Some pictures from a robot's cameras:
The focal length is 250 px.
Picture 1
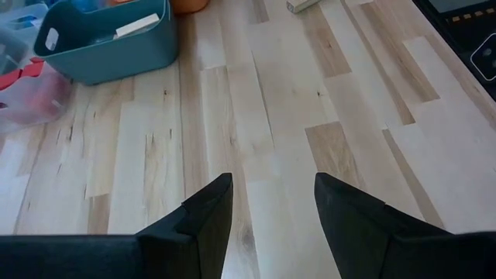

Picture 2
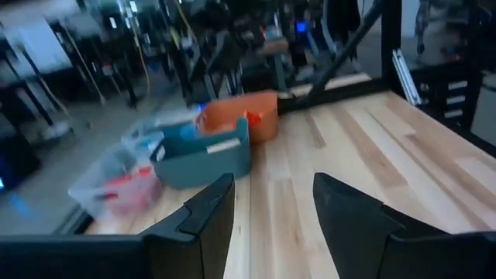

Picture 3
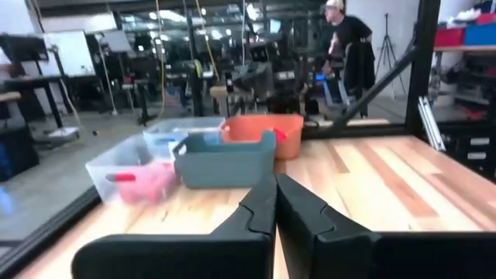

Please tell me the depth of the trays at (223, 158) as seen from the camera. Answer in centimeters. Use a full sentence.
From where the picture was taken, the trays at (223, 158) are about 46.5 cm away.
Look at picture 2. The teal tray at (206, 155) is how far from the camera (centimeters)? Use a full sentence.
The photo places the teal tray at (206, 155) at a depth of 46.8 cm.
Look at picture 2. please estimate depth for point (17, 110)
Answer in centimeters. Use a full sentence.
From the look of it, point (17, 110) is 374.1 cm from the camera.
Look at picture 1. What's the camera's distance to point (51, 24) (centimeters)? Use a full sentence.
The distance from the camera to point (51, 24) is 41.2 cm.
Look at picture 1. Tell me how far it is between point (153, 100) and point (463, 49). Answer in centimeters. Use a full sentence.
The direct distance between point (153, 100) and point (463, 49) works out to 45.5 cm.
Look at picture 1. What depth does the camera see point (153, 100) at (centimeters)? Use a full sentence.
Along the camera's viewing axis, point (153, 100) is 39.3 cm out.
